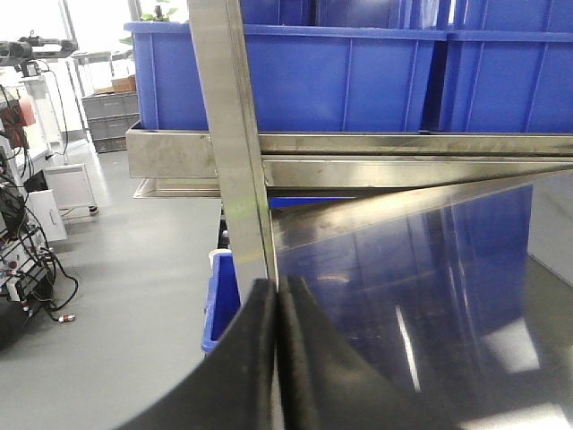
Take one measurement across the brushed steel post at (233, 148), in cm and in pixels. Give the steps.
Actual size ≈ 6.4 cm
Endpoints: (213, 151), (259, 145)
Size in the image = √((259 − 213)² + (151 − 145)²) = 46 px
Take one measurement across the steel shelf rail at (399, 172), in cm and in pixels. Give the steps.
Actual size ≈ 39.0 cm
Endpoints: (265, 172), (528, 172)
Size in the image = 528 − 265 = 263 px
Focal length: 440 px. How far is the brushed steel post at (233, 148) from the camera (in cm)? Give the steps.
Distance from the camera = focal length × actual size / size in the image = 440 × 6.4 / 46 = 61.2 cm
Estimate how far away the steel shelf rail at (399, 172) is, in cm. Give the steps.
Distance from the camera = focal length × actual size / size in the image = 440 × 39.0 / 263 = 65.2 cm
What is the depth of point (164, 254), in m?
2.22
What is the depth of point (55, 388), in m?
1.44
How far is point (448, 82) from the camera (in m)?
0.73
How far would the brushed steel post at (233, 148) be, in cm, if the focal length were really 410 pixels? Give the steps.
Distance from the camera = focal length × actual size / size in the image = 410 × 6.4 / 46 = 57.0 cm
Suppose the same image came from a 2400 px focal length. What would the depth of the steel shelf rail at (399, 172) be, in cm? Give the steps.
Distance from the camera = focal length × actual size / size in the image = 2400 × 39.0 / 263 = 355.9 cm
